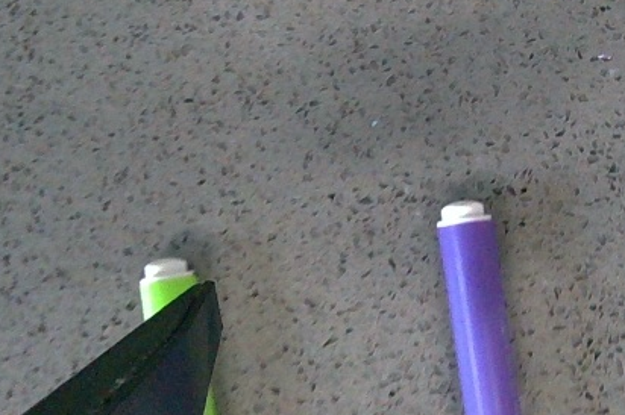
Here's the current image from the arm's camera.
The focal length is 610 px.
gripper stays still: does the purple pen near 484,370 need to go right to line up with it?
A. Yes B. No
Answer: B.
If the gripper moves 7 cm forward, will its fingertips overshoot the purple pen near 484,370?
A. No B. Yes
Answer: B.
